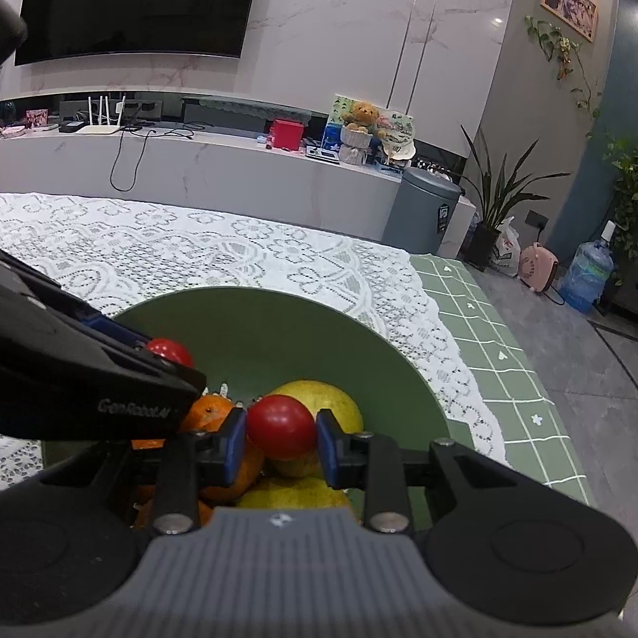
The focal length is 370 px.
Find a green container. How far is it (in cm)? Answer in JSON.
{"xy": [251, 339], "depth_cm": 24.2}
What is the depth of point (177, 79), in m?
1.366
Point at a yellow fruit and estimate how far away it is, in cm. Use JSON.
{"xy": [275, 492], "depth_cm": 15.4}
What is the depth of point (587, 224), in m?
1.678
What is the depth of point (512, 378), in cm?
34.9
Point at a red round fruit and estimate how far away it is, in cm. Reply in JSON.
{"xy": [281, 425], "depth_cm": 13.2}
